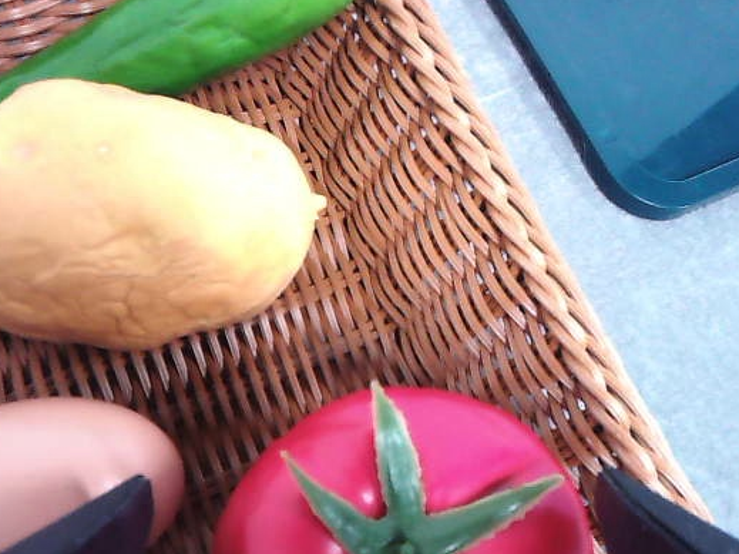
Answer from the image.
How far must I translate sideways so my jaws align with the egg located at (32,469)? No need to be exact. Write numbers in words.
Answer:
eight centimetres left
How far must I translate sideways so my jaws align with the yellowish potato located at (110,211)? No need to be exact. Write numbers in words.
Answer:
six centimetres left
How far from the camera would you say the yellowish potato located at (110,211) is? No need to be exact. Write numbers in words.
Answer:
fourteen centimetres
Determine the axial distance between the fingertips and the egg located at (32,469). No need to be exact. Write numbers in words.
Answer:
two centimetres
